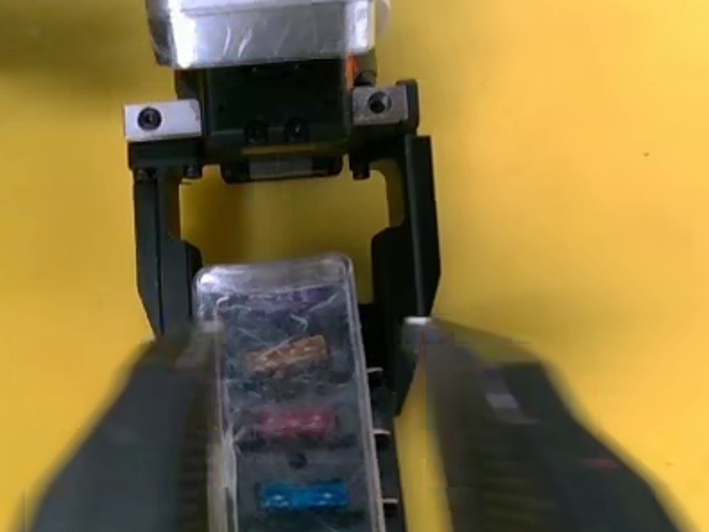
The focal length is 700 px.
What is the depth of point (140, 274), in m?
0.19
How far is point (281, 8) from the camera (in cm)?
12.6
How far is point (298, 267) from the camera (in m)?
0.16
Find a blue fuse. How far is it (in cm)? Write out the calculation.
Position in the image: (276, 497)
Opposite edges: (260, 497), (346, 495)
Apparent size = √((346 - 260)² + (497 - 495)²) = 86 px
Actual size ≈ 1.8 cm
Distance = focal length × actual size / apparent size = 700 × 1.8 / 86 = 14.7 cm
